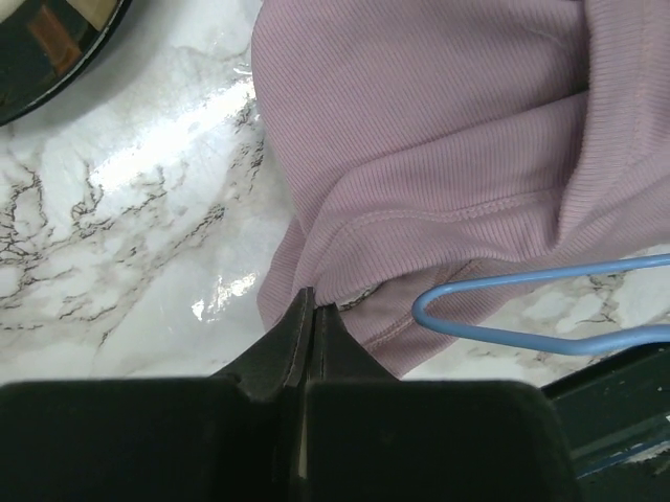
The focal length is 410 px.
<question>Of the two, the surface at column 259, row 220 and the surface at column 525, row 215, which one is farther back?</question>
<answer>the surface at column 259, row 220</answer>
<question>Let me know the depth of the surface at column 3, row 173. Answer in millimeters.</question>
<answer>roughly 179 mm</answer>
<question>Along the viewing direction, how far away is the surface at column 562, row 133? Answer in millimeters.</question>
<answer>roughly 135 mm</answer>
